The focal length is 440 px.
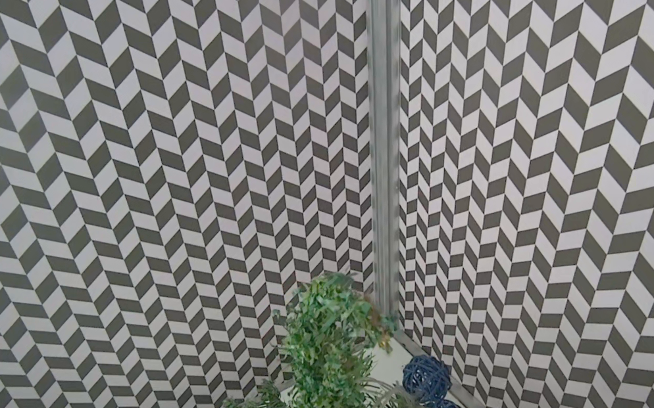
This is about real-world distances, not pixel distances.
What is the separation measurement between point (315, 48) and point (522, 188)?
0.29 metres

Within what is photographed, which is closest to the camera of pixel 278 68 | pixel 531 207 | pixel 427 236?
pixel 531 207

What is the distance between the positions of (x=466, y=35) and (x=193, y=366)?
0.54 metres

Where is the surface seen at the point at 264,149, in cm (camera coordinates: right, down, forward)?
(-8.4, -6.5, 58.7)

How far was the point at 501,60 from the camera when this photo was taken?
48.2 cm

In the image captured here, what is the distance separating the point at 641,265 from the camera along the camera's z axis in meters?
0.41

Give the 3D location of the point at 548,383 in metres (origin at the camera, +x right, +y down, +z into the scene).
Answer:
(0.257, 0.199, 0.533)

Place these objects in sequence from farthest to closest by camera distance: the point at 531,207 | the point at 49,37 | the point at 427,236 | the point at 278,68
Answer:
the point at 427,236
the point at 278,68
the point at 531,207
the point at 49,37

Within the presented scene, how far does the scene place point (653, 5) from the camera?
36.2cm

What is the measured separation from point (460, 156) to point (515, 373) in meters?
0.27

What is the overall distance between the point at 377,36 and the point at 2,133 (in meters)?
0.45

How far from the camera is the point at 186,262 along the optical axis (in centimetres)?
57.0

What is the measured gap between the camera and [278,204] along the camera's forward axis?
62.8cm

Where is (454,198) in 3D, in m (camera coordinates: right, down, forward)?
(0.159, -0.003, 0.587)

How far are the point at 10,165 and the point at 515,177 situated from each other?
525 mm

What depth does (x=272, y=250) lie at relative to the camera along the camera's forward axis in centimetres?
64.8

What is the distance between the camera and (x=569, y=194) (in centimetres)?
45.2

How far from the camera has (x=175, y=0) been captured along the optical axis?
1.548 feet

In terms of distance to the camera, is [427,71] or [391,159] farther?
[391,159]

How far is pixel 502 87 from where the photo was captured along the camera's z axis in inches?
19.19

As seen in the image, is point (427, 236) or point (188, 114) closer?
point (188, 114)

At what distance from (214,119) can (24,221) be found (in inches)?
9.33
